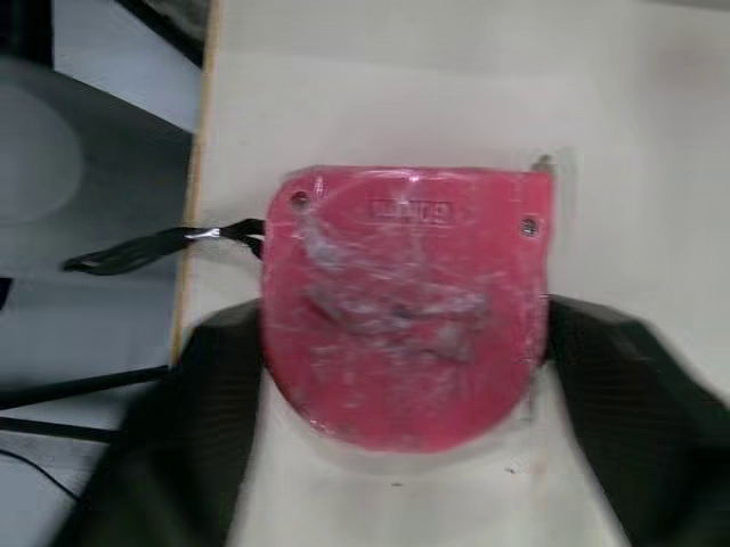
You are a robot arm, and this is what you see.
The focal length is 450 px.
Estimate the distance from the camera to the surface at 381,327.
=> Approximately 0.086 metres.
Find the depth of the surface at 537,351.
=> Depth: 0.088 metres.
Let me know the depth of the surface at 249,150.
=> Maybe 0.102 metres.
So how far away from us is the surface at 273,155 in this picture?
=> The depth is 0.102 metres.
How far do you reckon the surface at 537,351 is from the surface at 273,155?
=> Roughly 0.071 metres in a straight line.
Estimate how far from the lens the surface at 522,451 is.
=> The camera is 0.100 metres from the surface at 522,451.
